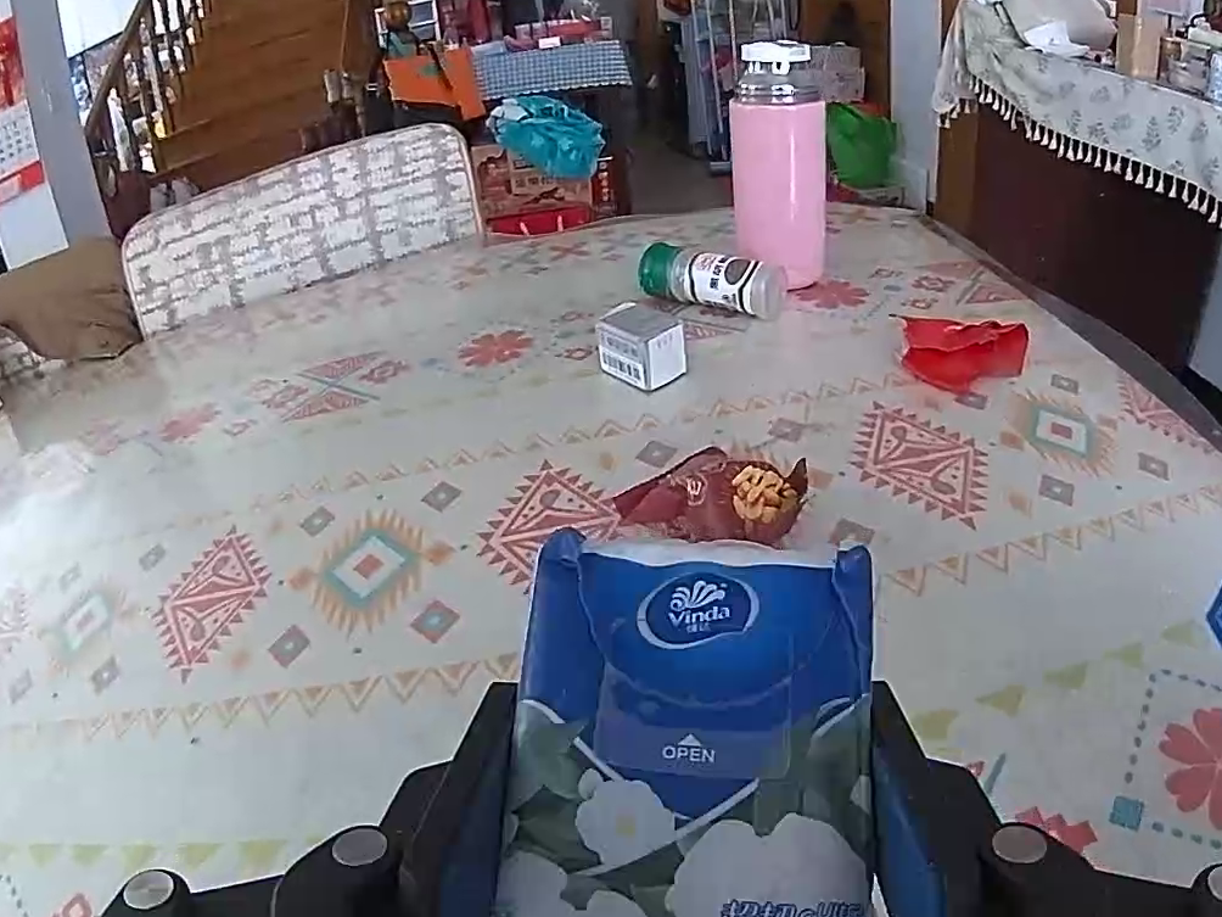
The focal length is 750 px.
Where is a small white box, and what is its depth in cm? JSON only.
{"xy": [640, 348], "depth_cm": 42.8}
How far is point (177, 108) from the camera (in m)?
2.869
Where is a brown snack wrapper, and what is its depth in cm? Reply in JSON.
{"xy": [712, 493], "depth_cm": 30.4}
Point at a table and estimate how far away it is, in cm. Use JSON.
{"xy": [207, 451], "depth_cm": 44.2}
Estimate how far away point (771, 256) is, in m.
0.532
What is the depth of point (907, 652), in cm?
28.0
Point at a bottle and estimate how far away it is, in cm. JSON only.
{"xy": [712, 277], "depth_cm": 50.2}
